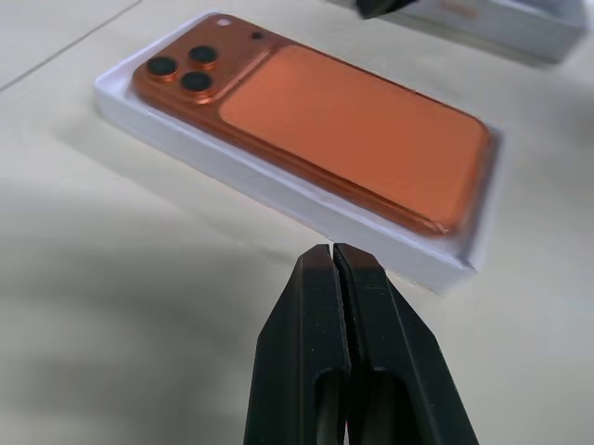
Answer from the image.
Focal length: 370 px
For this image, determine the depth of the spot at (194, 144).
Approximately 15.6 centimetres.
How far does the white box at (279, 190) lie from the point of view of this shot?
Around 15.1 centimetres.
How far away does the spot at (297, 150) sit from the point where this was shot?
That's 14.5 centimetres.
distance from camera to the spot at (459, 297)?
I'd estimate 15.5 centimetres.
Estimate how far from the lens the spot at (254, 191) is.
It's about 16.0 centimetres away.
